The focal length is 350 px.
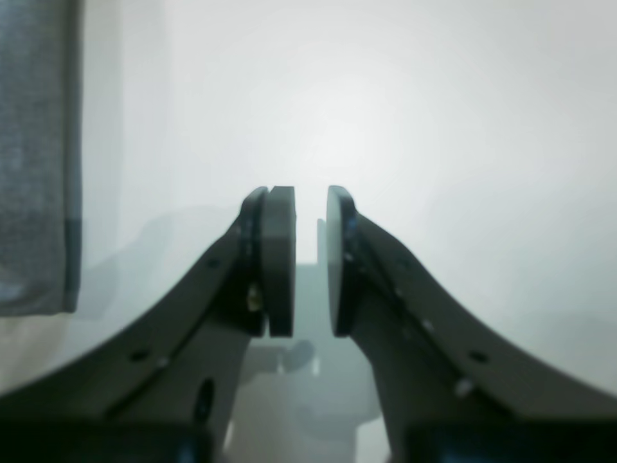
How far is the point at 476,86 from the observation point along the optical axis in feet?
0.517

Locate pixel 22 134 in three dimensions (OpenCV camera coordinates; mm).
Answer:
(-110, -37, 141)

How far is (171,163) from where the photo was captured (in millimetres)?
166

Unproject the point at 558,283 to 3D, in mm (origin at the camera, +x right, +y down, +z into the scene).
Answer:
(123, 26, 166)

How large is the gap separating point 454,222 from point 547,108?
68mm

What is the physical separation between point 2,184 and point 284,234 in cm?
12.1

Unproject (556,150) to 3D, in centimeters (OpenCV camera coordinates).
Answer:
(11.7, -3.8, 15.9)

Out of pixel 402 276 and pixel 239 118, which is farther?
pixel 239 118

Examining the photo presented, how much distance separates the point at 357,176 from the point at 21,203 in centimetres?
13.6

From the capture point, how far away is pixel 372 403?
17.5cm

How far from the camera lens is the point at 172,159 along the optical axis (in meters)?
0.166

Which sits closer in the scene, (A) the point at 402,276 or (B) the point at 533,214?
(A) the point at 402,276

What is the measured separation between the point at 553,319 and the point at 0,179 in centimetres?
24.7

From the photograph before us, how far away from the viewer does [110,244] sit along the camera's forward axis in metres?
0.171

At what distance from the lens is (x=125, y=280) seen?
0.173 m

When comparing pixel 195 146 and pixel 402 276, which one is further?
pixel 195 146

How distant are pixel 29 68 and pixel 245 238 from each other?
12.3 centimetres

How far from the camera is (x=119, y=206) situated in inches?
6.65

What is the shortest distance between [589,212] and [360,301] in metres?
0.146

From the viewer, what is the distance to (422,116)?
16.0 cm

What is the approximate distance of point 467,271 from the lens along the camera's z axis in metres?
0.167
